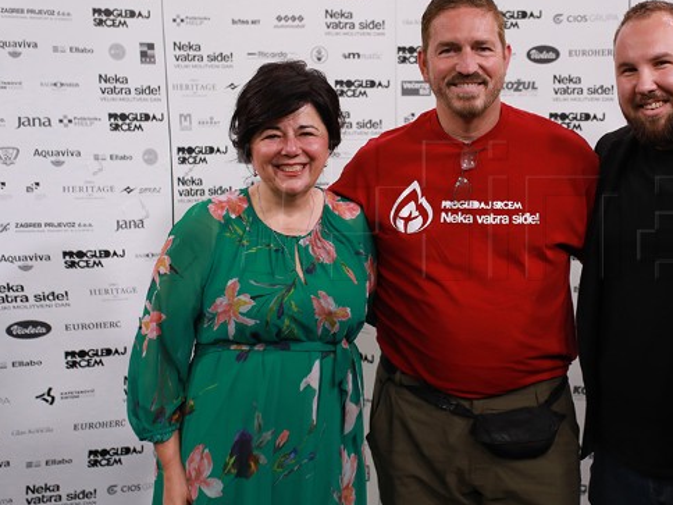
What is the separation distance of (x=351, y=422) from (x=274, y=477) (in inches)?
8.1

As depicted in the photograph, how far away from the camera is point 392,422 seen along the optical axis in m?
1.93

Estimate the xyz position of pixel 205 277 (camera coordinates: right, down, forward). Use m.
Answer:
(-0.28, 0.05, 1.65)

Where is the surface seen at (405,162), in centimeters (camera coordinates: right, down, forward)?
(18, -23, 189)

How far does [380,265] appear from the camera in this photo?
1.93 metres

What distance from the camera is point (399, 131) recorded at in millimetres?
1977

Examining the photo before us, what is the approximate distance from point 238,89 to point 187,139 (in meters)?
0.26

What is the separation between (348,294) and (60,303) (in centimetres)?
144

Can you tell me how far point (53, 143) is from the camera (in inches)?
106

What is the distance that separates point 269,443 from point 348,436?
197 mm

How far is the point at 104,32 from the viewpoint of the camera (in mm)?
2678

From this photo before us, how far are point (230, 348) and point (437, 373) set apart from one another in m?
0.51

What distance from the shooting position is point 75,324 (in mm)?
2777

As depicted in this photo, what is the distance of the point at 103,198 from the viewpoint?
8.97ft

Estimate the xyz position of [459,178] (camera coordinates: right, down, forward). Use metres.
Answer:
(0.30, -0.18, 1.82)

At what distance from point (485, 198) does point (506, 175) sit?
8cm

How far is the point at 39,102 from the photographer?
2.66 metres

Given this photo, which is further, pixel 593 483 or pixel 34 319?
pixel 34 319

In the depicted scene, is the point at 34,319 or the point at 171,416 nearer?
the point at 171,416

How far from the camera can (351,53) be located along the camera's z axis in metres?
2.73
